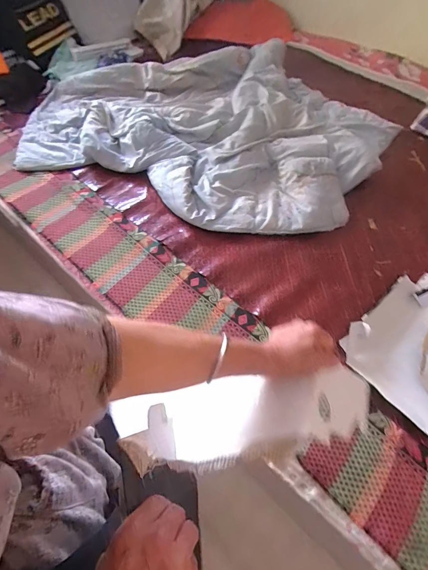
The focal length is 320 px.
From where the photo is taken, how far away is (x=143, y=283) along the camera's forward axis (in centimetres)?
86.6

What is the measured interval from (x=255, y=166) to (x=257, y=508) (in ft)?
3.59

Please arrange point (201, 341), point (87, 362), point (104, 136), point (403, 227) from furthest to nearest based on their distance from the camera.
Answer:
point (104, 136) → point (403, 227) → point (201, 341) → point (87, 362)

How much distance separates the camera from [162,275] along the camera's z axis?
2.859 feet

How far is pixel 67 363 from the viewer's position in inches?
9.27

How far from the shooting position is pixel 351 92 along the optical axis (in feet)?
4.86

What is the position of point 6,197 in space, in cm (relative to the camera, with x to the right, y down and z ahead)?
(-65.9, -28.0, 100.2)

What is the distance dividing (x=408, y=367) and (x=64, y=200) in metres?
1.07

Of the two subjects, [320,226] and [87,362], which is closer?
[87,362]

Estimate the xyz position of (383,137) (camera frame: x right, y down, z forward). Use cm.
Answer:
(63.4, -55.4, 118.1)

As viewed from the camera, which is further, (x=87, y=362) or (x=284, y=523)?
(x=284, y=523)

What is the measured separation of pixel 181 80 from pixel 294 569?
176.9 centimetres

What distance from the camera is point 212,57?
135.7cm

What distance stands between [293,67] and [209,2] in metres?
0.66

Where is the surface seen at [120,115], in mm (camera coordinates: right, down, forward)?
(-347, -634, 1177)

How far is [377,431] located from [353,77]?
1558 millimetres

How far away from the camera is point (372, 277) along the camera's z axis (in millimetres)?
876

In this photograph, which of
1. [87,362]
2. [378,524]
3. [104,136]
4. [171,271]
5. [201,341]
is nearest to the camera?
[87,362]

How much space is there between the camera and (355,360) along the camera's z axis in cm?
73.1

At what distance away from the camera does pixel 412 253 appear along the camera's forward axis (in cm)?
91.0

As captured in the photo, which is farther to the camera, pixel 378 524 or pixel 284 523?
pixel 284 523

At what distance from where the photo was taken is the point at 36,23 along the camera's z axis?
4.268ft

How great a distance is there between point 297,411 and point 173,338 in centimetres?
18.3
